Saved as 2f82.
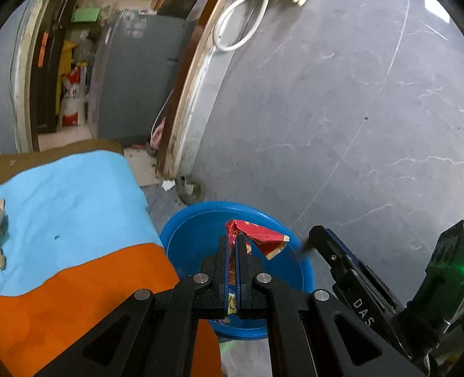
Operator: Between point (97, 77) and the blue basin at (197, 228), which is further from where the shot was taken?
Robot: Point (97, 77).
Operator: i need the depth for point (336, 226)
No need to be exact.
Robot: Around 0.52 meters.
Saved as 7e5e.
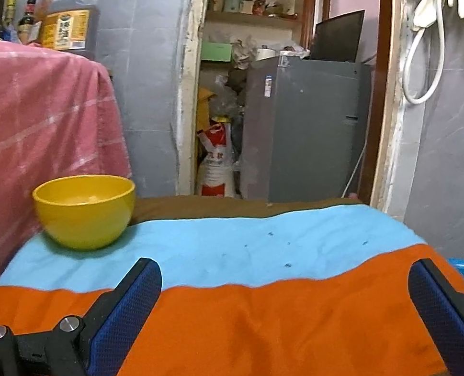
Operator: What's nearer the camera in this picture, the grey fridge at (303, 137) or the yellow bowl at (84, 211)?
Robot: The yellow bowl.
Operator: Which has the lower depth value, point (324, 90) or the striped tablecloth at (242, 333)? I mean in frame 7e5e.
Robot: The striped tablecloth at (242, 333).
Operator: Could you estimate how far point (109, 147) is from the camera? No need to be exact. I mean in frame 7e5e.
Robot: Around 0.67 meters.
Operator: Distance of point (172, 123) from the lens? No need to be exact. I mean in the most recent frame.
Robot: Around 0.82 meters.
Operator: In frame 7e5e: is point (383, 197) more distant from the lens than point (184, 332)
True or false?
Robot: True.
